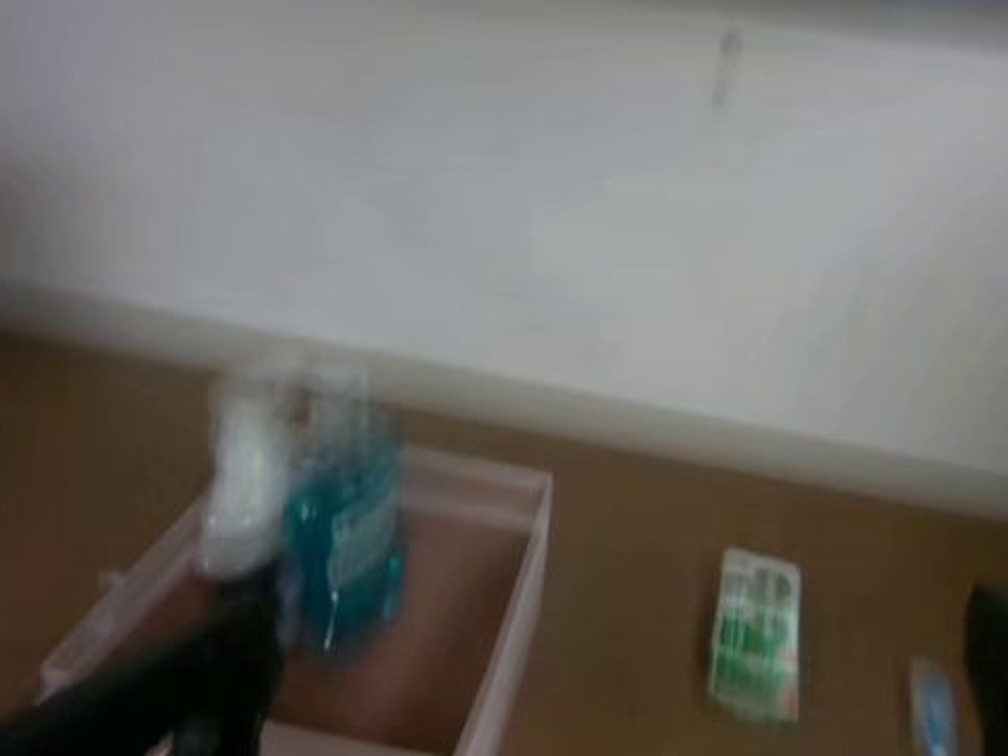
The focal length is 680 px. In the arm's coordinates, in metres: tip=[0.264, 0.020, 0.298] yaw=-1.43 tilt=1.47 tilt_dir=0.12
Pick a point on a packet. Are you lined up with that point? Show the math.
Packet: at (754, 628)
Going straight down, the gripper lands: below the image
Error right in the image ≈ 0.135 m
Error up in the image ≈ 0.237 m
Image right, in the arm's axes = (cos(yaw), sin(yaw)) = (cos(-1.43), sin(-1.43)) = (0.140, -0.990)
Image up, in the arm's axes = (-sin(yaw), cos(yaw)) = (0.990, 0.140)
Move = error right * image right + error up * image up = 0.135 * (0.140, -0.990) + 0.237 * (0.990, 0.140) = (0.254, -0.100) m
New position = tip + move = (0.264, 0.020) + (0.254, -0.100) = (0.518, -0.080) m
Length of the move = sqrt(0.254^2 + (-0.100)^2) = 0.273 m
Lined up (within 0.02 m)? 0.273 >= 0.02, so no
